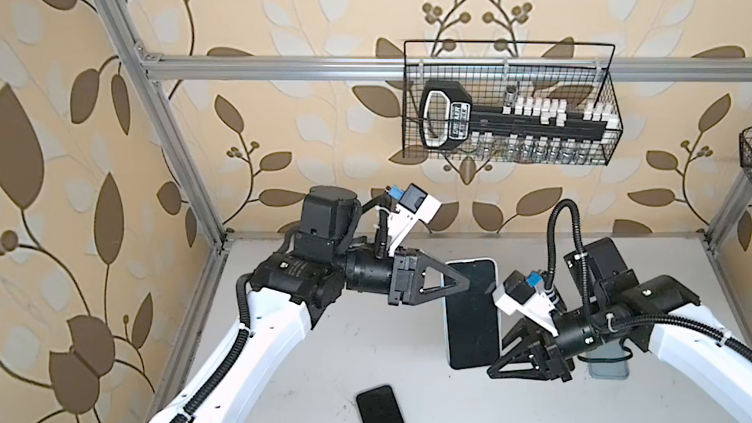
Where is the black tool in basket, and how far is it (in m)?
(449, 116), 0.847 m
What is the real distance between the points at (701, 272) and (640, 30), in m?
0.549
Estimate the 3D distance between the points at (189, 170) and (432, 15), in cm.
60.3
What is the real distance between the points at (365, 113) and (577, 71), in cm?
40.2
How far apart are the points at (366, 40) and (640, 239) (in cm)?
75.6
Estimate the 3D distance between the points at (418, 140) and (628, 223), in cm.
61.2
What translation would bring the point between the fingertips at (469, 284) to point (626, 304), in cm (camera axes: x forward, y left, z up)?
-8.7, -16.8, -2.2
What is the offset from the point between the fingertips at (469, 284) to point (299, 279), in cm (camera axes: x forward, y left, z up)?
-10.8, 19.0, 0.4
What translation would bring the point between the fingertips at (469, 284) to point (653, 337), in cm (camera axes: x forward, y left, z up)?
-10.1, -19.3, -5.8
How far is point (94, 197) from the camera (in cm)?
84.8
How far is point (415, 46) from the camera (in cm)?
91.1
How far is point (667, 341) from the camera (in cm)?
55.3
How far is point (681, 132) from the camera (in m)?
1.044
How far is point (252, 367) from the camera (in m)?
0.489
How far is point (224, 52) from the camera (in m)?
0.938
